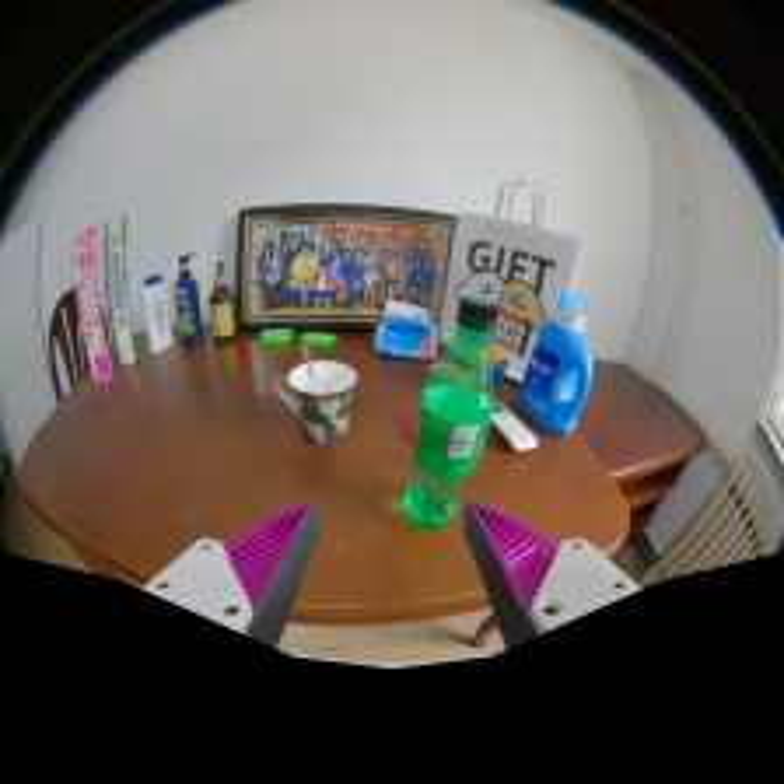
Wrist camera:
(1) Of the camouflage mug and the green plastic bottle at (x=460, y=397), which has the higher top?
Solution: green plastic bottle
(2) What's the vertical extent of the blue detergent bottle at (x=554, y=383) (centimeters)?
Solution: 22.3
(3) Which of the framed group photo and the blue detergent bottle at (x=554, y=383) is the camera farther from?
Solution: framed group photo
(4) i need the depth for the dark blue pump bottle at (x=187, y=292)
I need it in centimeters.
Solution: 61.7
